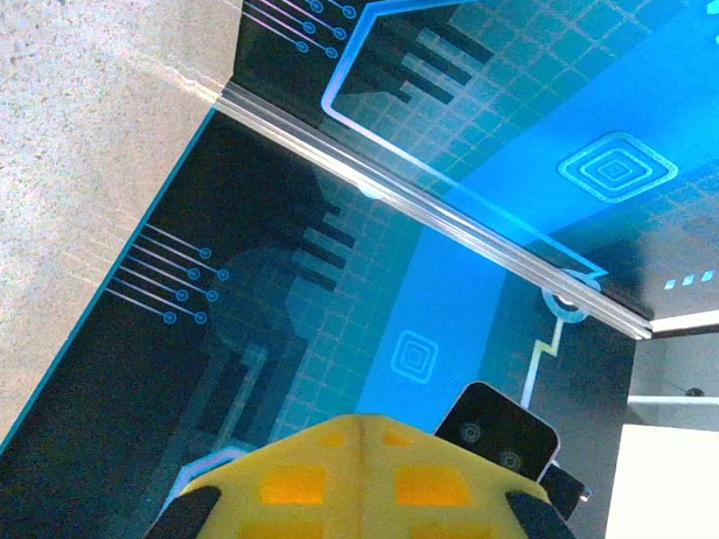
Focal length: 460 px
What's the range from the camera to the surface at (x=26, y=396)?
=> 50.4 cm
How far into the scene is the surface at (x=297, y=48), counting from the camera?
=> 63.1 cm
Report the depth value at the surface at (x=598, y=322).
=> 94.2 cm
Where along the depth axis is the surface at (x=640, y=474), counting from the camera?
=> 102.8 cm
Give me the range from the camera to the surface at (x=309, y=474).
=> 6.9 cm
